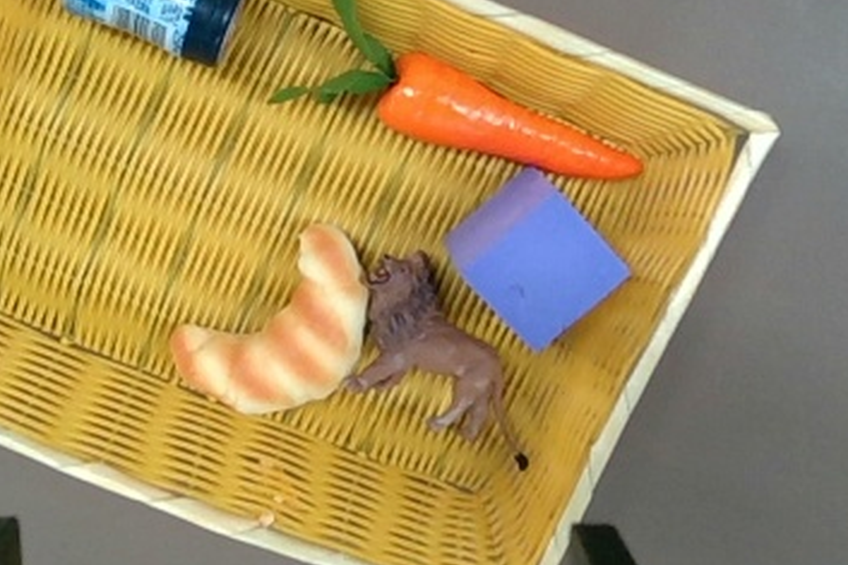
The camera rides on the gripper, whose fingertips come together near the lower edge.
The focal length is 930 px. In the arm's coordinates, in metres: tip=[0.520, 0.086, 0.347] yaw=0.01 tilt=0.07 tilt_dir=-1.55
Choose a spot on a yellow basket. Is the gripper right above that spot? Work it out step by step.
Yellow basket: at (85, 191)
Spot straight below the gripper: (339, 194)
Offset right in the image ≈ -0.138 m
Offset up in the image ≈ 0.003 m
Image right, in the arm's axes = (cos(yaw), sin(yaw)) = (cos(0.01), sin(0.01)) = (1.000, 0.010)
Image up, in the arm's axes = (-sin(yaw), cos(yaw)) = (-0.010, 1.000)
Move = offset right × image right + offset up × image up = -0.138 × (1.000, 0.010) + 0.003 × (-0.010, 1.000) = (-0.138, 0.002) m
Target = tip + move = (0.520, 0.086) + (-0.138, 0.002) = (0.382, 0.088) m
Length of the move = √((-0.138)² + 0.002²) = 0.138 m
Lined up (within 0.02 m)? 0.138 ≥ 0.02, so no
